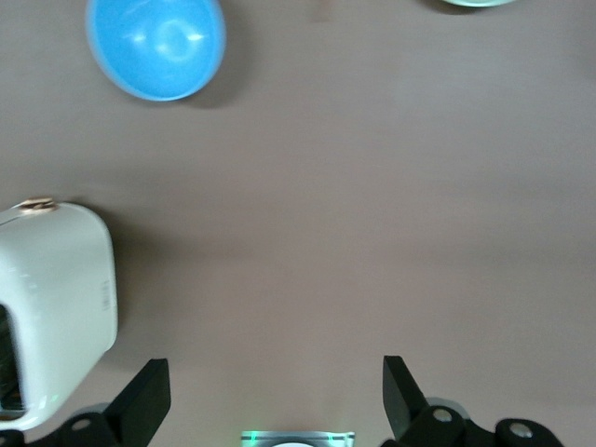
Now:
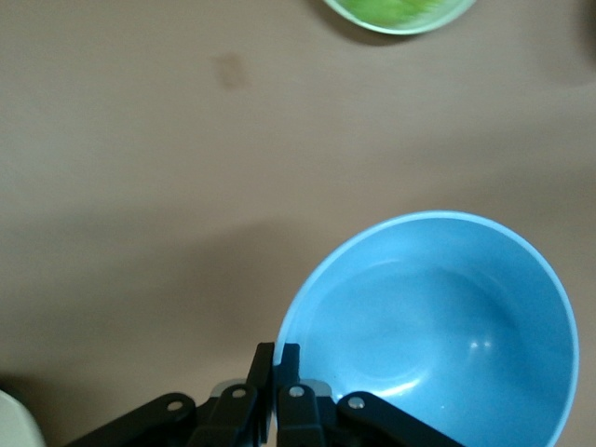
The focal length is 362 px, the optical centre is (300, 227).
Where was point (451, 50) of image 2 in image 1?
[505, 29]
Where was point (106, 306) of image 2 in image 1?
[183, 174]
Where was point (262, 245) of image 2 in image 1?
[312, 155]
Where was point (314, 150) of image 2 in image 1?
[371, 87]
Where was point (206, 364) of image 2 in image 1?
[245, 240]
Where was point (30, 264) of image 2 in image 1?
[136, 125]
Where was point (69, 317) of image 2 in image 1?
[154, 174]
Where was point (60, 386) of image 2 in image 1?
[135, 228]
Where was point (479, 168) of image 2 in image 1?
[502, 135]
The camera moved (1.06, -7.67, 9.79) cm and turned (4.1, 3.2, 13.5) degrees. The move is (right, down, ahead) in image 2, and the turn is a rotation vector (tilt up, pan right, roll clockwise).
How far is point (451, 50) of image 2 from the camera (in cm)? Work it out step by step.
Match in image 1: (505, 29)
Lens distortion: small
With the camera's turn undone = (505, 29) rotated by (-4.1, -3.2, -13.5) degrees = (427, 29)
Shift in x = 427 - 451 = -24 px
Pixels from centre = 427 - 300 = 127 px
Depth = (focal length × move right - pixels from centre × move ahead) / shift = (362 × 1.06 - 127 × 9.79) / (-24) = (383.72 - 1243.33) / (-24) = -859.61 / (-24) = 35.8 cm
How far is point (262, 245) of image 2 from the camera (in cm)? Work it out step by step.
Match in image 1: (312, 155)
Lens distortion: small
With the camera's turn undone = (312, 155) rotated by (-4.1, -3.2, -13.5) degrees = (278, 183)
Shift in y = 183 - 245 = -62 px
Pixels from centre = 183 - 227 = -44 px
Depth = (focal length × move down - pixels from centre × move ahead) / shift = (362 × (-7.67) - (-44) × 9.79) / (-62) = (-2776.54 - (-430.76)) / (-62) = -2345.78 / (-62) = 37.8 cm
